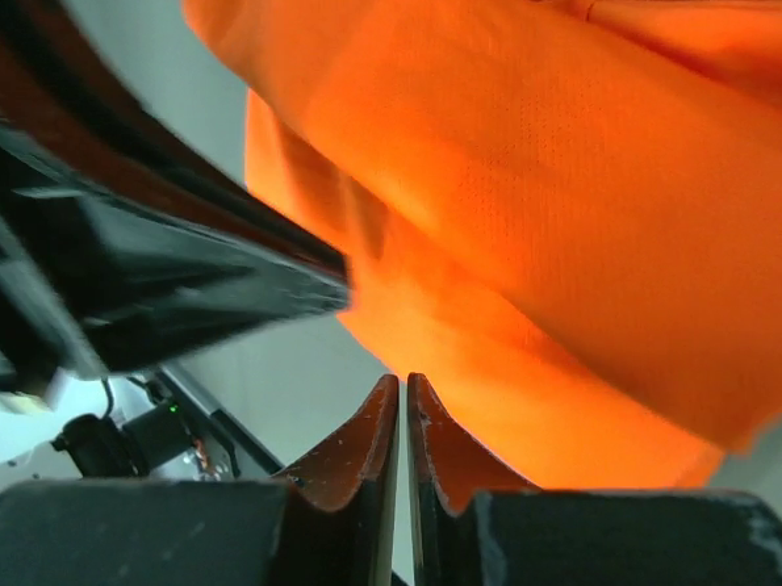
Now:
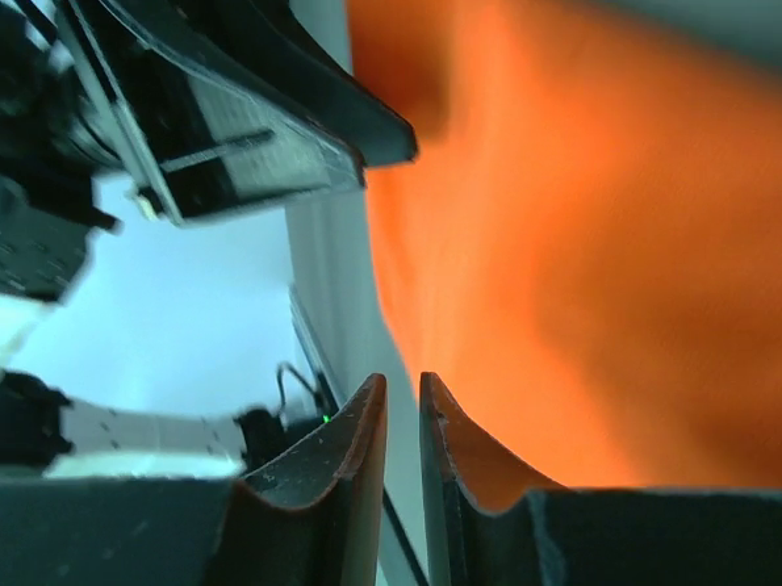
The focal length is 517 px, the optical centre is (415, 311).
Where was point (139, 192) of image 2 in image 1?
moved
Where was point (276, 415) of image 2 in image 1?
[105, 418]
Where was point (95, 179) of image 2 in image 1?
out of view
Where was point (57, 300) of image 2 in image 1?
out of view
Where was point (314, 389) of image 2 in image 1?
[145, 382]
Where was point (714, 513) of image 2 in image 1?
on the gripper
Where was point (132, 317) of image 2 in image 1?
out of view
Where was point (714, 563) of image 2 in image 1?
on the gripper
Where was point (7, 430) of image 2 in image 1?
out of view
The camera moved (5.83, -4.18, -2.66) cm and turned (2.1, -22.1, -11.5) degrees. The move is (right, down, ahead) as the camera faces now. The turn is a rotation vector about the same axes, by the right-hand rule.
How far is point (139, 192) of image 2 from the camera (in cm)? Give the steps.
In image 1: it moved, so can't triangulate
Depth by eye ≈ 20.1 cm
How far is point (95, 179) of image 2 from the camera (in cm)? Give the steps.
In image 1: out of view, so can't triangulate
Depth by eye ≈ 26.2 cm
